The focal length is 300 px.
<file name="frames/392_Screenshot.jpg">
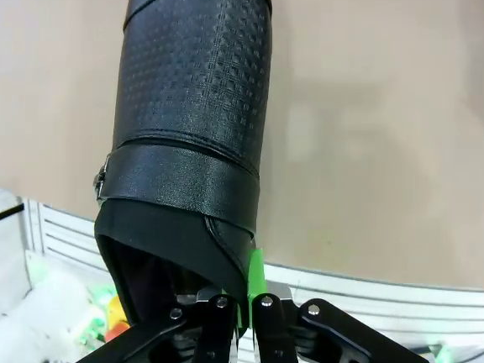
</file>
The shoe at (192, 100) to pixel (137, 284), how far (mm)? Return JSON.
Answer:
{"answer_mm": 83}
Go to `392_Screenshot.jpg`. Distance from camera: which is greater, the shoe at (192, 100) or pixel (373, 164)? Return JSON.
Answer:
{"answer": "pixel (373, 164)"}
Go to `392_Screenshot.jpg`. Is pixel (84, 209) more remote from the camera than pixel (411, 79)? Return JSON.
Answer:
{"answer": true}
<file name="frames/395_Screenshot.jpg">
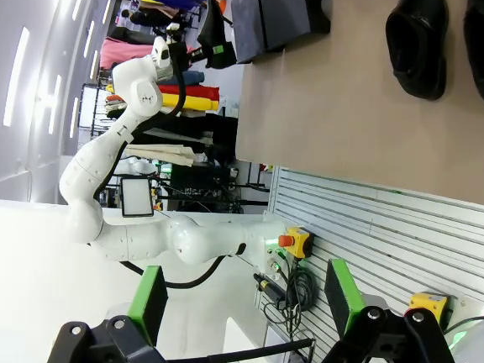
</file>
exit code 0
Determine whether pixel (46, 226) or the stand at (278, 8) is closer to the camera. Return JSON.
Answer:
{"answer": "stand at (278, 8)"}
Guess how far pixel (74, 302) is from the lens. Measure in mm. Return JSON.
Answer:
{"answer_mm": 1070}
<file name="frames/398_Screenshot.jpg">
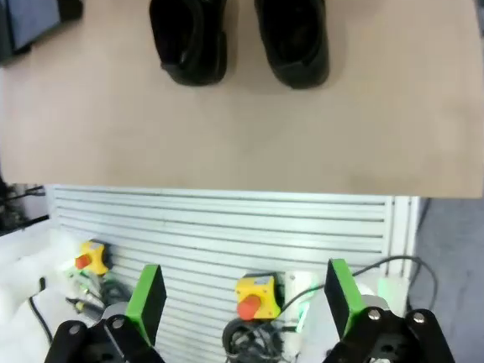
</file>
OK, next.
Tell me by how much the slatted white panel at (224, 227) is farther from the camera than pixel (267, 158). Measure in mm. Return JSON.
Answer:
{"answer_mm": 210}
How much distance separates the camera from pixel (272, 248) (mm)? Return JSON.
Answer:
{"answer_mm": 597}
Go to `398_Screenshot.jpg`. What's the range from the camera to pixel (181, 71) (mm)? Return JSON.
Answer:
{"answer_mm": 346}
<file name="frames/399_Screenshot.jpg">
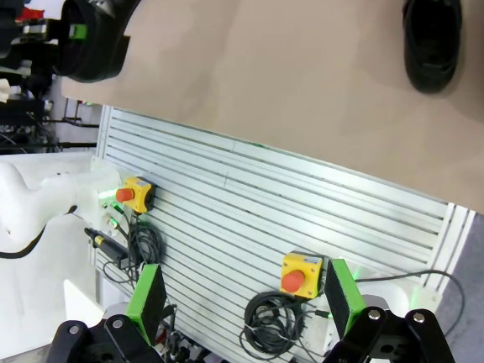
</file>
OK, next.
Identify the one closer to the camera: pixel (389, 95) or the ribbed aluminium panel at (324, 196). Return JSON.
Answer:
{"answer": "pixel (389, 95)"}
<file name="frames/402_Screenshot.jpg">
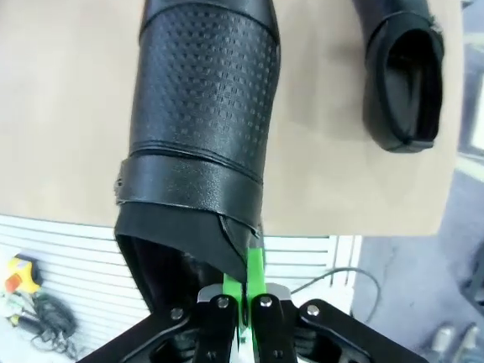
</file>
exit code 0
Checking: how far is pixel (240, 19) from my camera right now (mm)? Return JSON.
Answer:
{"answer_mm": 124}
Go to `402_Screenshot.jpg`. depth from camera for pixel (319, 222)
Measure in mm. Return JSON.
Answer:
{"answer_mm": 373}
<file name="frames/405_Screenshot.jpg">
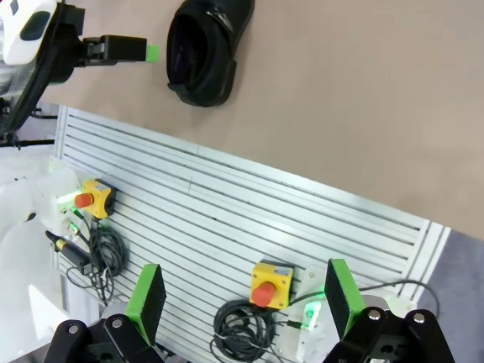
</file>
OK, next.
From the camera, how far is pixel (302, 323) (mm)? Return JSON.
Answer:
{"answer_mm": 554}
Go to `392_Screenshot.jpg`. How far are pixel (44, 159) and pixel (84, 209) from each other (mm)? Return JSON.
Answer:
{"answer_mm": 76}
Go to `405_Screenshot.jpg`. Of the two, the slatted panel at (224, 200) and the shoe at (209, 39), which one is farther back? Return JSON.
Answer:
{"answer": "slatted panel"}
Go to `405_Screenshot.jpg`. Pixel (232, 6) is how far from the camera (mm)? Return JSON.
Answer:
{"answer_mm": 377}
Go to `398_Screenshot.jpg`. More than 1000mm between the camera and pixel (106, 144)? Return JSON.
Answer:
{"answer": false}
